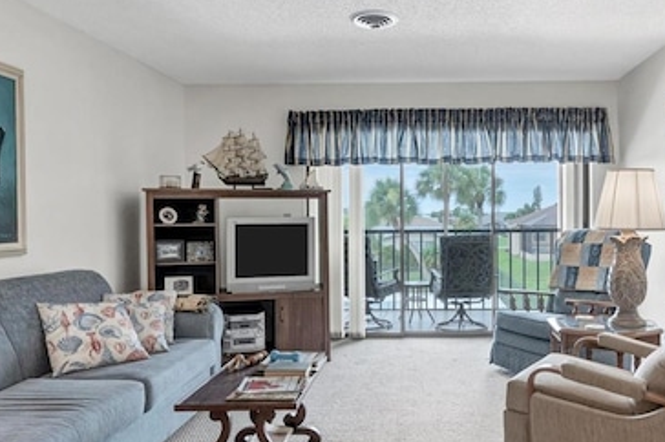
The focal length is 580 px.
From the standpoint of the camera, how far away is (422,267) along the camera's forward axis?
18.6 feet

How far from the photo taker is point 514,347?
4.01 m

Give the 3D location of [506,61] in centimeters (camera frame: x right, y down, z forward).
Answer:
(137, -125, 443)

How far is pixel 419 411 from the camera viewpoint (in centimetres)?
346

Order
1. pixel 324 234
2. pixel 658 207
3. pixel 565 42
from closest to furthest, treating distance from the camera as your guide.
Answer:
1. pixel 658 207
2. pixel 565 42
3. pixel 324 234

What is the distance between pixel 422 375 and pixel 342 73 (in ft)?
8.40

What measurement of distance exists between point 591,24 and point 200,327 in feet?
10.2

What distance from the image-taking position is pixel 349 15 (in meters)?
3.56

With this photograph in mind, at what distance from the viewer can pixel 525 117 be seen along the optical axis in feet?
16.5

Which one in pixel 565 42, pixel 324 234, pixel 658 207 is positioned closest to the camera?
pixel 658 207

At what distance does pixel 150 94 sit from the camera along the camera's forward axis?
5032mm

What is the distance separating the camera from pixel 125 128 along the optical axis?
4.65 meters

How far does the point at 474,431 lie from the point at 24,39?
331cm

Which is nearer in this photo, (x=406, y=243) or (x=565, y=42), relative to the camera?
(x=565, y=42)

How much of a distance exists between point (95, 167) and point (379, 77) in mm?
2307

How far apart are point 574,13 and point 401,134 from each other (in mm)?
2077

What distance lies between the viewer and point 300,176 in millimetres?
5414

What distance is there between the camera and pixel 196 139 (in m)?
5.58

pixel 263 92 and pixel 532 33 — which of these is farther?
pixel 263 92

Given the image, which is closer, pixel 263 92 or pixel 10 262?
pixel 10 262

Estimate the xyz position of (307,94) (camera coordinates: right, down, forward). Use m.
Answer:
(-0.19, -1.14, 5.40)

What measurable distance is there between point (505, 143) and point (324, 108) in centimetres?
166

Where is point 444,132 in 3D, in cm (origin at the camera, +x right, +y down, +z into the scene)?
(102, -79, 514)
